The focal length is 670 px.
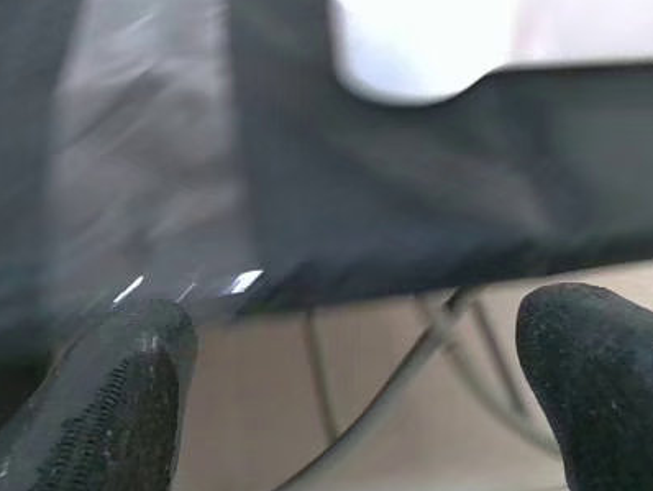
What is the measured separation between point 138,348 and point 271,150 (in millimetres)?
143

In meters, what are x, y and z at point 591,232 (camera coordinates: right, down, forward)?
(0.076, -0.004, 0.192)

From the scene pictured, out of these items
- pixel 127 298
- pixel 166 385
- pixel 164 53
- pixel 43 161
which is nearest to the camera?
pixel 166 385

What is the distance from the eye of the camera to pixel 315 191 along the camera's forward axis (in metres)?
0.204

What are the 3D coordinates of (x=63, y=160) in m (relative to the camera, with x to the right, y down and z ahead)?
(-0.088, -0.028, 0.218)

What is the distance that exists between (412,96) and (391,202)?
0.047 metres

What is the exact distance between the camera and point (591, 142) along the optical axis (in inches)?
8.46

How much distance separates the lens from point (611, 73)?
240mm

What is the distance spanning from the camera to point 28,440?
65 mm

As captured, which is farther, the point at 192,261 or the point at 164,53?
the point at 164,53

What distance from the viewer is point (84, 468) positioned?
0.210 ft

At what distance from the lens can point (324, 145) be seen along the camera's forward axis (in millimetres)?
218

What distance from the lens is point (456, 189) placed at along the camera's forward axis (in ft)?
0.662

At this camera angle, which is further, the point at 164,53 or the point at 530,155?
the point at 164,53

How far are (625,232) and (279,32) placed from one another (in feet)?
0.505

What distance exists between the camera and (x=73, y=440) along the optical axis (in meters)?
0.066

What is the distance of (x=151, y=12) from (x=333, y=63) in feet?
0.297

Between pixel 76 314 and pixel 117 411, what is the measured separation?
0.122 meters

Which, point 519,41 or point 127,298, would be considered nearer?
point 127,298

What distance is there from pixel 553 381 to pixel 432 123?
5.71 inches

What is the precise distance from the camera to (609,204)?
19.6cm

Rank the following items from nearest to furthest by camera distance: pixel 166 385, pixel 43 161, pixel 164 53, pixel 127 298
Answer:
pixel 166 385 → pixel 127 298 → pixel 43 161 → pixel 164 53

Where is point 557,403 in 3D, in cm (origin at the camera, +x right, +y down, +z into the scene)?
(3.1, 2.1, 9.1)
